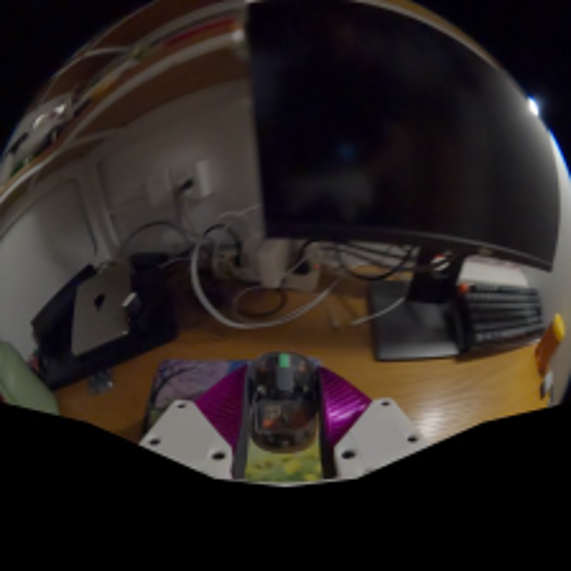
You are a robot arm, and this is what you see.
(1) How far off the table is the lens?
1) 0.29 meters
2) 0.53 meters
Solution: 1
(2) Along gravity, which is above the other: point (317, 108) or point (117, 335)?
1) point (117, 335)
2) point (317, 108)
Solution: 2
